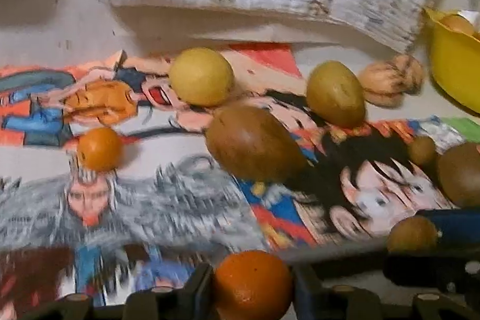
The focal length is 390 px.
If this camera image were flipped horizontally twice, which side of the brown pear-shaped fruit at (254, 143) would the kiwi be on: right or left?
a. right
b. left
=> a
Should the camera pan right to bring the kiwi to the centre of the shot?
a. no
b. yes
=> b
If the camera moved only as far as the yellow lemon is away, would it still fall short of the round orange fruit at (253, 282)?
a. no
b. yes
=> a
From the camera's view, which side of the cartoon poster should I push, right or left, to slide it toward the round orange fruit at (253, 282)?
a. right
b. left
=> b
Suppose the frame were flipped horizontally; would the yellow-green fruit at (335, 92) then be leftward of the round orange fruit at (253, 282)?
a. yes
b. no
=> a
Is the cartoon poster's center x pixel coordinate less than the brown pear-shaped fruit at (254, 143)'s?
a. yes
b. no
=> a
